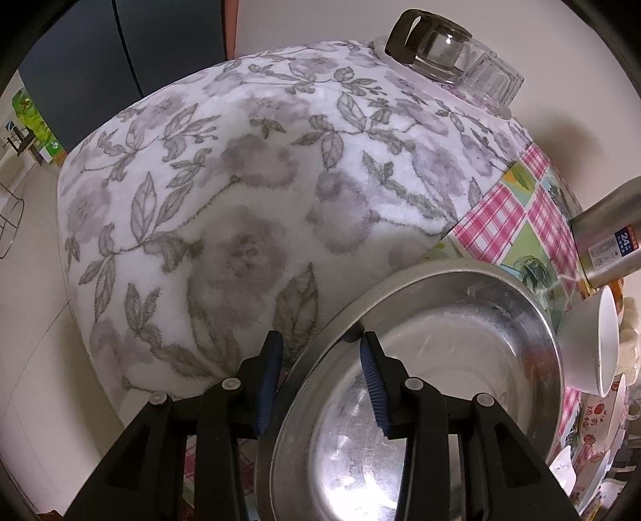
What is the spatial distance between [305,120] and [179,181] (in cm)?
11.9

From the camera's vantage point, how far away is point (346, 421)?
0.388 ft

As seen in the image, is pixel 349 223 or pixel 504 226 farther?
pixel 504 226

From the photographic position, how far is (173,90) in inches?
7.42

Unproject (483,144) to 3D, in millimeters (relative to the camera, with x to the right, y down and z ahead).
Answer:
(206, -165, 225)

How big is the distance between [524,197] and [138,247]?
1.248ft

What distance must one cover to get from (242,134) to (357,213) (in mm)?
117

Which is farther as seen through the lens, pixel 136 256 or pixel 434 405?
pixel 136 256

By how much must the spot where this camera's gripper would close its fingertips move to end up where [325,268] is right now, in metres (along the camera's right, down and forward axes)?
(0.004, -0.039, 0.018)

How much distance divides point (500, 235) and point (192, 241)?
9.88 inches

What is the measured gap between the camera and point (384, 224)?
0.163 m

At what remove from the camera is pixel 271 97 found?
0.633 feet

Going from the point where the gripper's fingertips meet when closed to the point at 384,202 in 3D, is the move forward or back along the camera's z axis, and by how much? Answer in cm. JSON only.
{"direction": "forward", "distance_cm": 3.8}

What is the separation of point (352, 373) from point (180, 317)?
4.05 inches

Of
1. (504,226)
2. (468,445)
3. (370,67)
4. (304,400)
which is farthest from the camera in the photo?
(370,67)

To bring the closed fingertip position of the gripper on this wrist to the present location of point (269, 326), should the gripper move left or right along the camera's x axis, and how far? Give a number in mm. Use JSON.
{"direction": "left", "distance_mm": 28}

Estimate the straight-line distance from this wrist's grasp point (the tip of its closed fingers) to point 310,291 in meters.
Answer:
0.028

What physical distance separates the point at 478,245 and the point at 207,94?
0.989 feet

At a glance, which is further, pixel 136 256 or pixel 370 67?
pixel 370 67

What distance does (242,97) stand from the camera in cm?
19.0

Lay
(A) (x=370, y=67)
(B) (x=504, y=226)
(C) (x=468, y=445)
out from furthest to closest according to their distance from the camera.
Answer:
1. (A) (x=370, y=67)
2. (B) (x=504, y=226)
3. (C) (x=468, y=445)

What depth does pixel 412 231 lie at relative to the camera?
165 millimetres

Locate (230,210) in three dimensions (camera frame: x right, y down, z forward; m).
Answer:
(-0.059, -0.043, 0.151)

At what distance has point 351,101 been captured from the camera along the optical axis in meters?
0.205

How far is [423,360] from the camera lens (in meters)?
0.131

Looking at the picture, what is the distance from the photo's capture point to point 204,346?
12.5 cm

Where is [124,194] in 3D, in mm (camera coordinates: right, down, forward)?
(-158, -66, 145)
